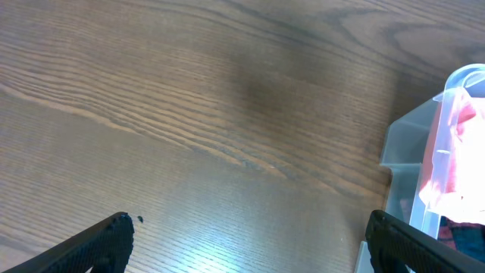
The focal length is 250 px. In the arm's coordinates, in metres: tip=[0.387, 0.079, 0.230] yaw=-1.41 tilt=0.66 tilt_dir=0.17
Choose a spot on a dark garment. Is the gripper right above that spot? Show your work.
Dark garment: pixel (462, 235)
Where the gripper would land: (243, 197)
Gap right in the image ≈ 0.224 m
Gap up in the image ≈ -0.031 m
Image right, in the arm's axes = (cos(yaw), sin(yaw)) = (cos(-1.41), sin(-1.41)) = (0.160, -0.987)
Image up, in the arm's axes = (-sin(yaw), cos(yaw)) = (0.987, 0.160)
Move = gap right × image right + gap up × image up = 0.224 × (0.160, -0.987) + (-0.031) × (0.987, 0.160) = (0.005, -0.226) m
Goal = tip + move = (0.387, 0.079) + (0.005, -0.226) = (0.392, -0.147) m
Length of the move = √(0.005² + (-0.226)²) = 0.226 m
Lined up (within 0.02 m)? 0.226 ≥ 0.02, so no
